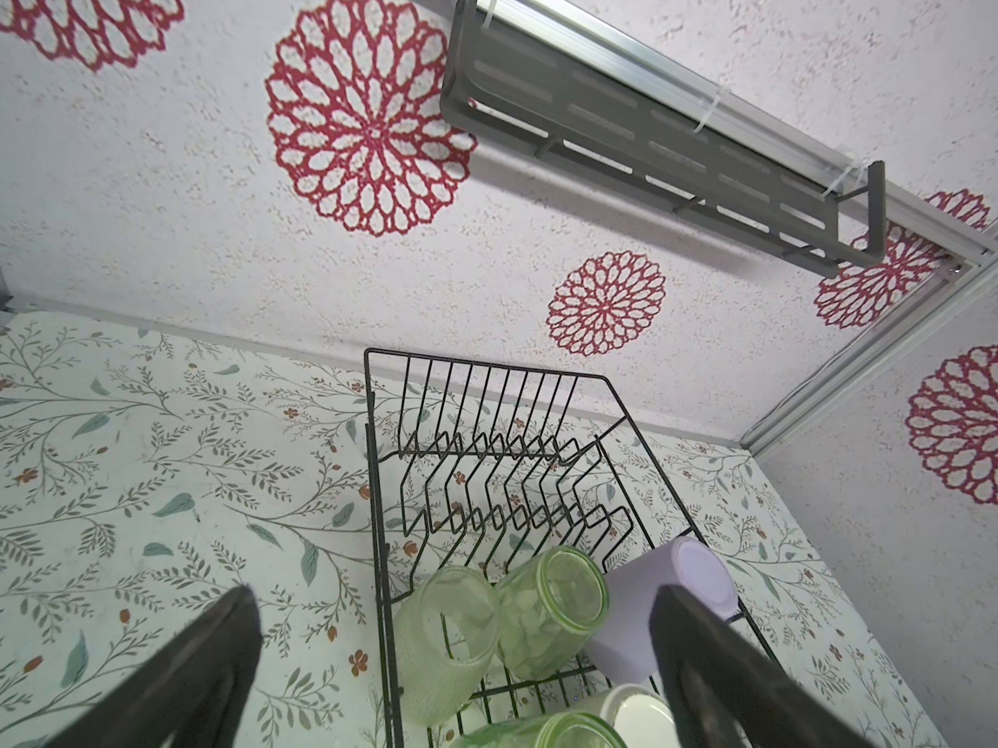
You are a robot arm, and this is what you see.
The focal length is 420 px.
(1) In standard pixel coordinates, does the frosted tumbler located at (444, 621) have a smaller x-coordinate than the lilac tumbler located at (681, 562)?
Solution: Yes
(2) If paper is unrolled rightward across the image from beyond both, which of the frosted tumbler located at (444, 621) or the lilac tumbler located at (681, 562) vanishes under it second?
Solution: The lilac tumbler
